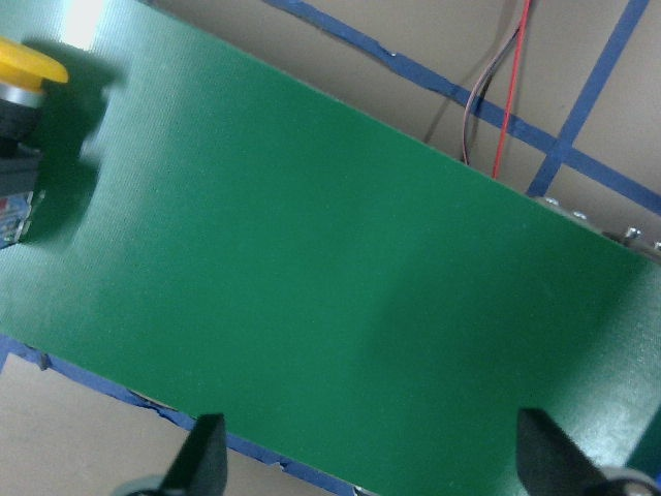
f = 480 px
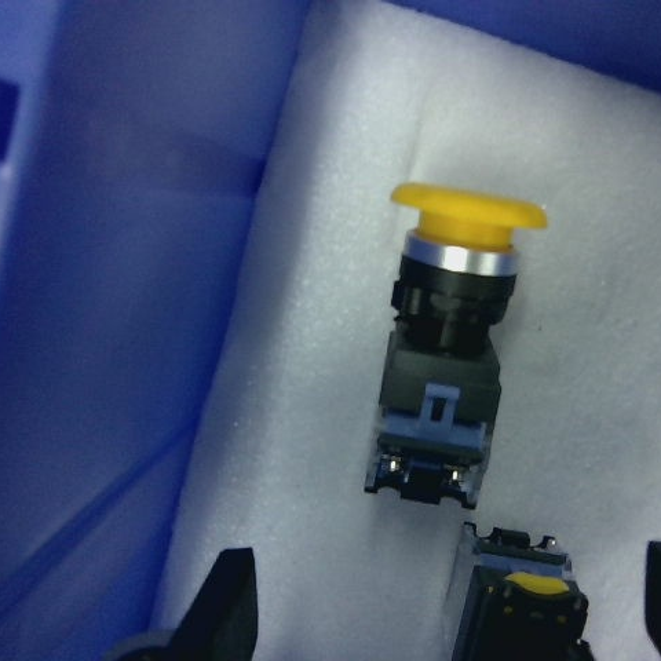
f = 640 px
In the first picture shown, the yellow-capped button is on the left.
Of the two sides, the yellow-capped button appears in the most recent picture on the right.
